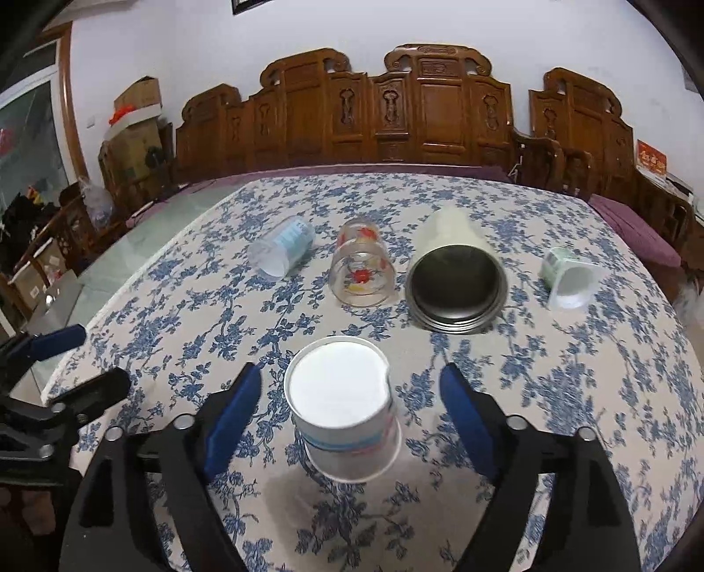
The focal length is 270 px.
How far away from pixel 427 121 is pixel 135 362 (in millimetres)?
1372

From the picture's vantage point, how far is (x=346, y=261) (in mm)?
263

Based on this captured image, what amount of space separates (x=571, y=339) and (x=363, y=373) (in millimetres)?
241

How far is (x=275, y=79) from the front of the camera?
3.666 feet

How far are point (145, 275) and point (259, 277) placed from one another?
0.269 metres

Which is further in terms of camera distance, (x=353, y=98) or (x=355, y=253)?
(x=353, y=98)

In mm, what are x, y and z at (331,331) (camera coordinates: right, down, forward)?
(-18, 34, 262)

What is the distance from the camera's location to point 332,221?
45.1 cm

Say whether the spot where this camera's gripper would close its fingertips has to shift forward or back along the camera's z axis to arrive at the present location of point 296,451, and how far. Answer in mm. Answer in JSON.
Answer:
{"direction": "forward", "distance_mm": 43}

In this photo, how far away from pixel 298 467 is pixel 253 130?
1.666 meters

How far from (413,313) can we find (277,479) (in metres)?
0.181

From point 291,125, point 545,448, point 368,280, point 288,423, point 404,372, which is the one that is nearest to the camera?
point 545,448

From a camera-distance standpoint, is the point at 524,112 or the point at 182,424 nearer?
the point at 182,424

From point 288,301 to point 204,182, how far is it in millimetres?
1633

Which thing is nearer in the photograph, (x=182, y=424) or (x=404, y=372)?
(x=182, y=424)

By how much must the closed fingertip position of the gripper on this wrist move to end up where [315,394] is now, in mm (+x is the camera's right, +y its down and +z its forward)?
(-17, 9, -10)

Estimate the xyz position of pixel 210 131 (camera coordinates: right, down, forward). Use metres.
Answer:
(-0.915, -1.079, 1.357)

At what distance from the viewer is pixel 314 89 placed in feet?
3.640

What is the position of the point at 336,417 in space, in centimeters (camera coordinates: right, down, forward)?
(-0.6, 5.2, 10.9)

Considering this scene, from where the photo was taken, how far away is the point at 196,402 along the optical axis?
0.205m

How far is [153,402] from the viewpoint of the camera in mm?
204

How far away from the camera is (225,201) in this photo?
63.5cm

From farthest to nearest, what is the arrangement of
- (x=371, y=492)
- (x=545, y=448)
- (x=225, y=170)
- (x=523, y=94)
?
(x=225, y=170) > (x=523, y=94) > (x=371, y=492) > (x=545, y=448)

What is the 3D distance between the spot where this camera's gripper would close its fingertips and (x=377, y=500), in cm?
9.9

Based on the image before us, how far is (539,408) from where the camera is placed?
0.551 feet

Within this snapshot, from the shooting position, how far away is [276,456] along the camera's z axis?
0.169 metres

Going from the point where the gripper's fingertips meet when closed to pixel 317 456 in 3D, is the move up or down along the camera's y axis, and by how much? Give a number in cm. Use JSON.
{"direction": "down", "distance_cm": 6.1}
